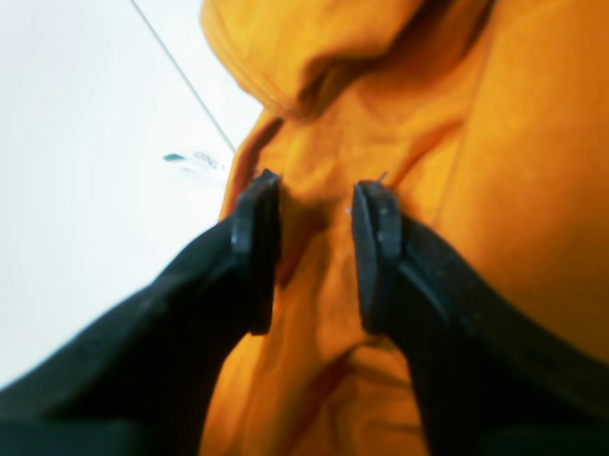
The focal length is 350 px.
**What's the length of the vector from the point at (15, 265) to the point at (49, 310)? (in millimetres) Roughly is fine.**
34

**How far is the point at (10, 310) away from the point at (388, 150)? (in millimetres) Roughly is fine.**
189

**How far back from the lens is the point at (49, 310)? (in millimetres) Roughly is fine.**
162

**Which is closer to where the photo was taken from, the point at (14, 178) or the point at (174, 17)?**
point at (174, 17)

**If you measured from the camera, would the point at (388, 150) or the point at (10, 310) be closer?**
point at (388, 150)

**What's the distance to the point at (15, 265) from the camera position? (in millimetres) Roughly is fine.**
175

